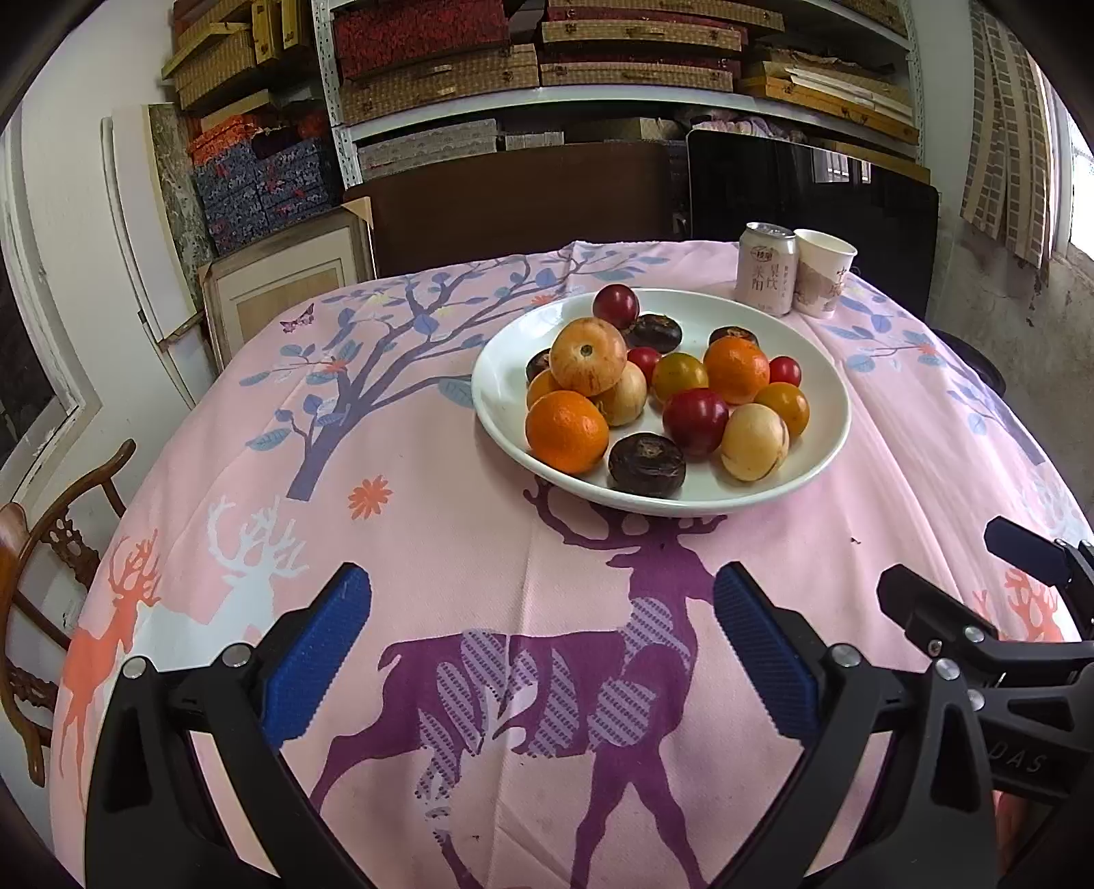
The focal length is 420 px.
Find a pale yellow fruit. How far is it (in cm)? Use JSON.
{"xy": [757, 436], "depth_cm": 19.3}
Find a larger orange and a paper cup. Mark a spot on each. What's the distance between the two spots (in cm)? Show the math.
Larger orange: pixel (564, 424), depth ~ 20.7 cm
Paper cup: pixel (826, 257), depth ~ 31.6 cm
Difference in the image plane ~ 32.8 cm
Depth difference = 31.6 - 20.7 = 10.9 cm
Total distance = sqrt(difference in the image plane**2 + depth difference**2) = sqrt(32.8**2 + 10.9**2) = 34.6 cm
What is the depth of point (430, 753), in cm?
13.8
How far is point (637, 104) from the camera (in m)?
0.90
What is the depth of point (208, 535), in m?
0.22
